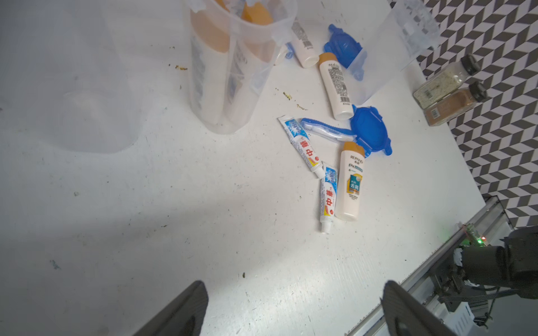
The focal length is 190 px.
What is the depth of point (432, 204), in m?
0.39
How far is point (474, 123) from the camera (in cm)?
52.1
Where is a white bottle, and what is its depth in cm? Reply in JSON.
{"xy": [329, 65], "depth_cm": 34.5}
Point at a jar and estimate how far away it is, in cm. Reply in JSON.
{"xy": [449, 79], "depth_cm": 41.7}
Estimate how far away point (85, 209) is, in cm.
16.8
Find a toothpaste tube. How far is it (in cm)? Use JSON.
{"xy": [299, 140], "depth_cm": 28.1}
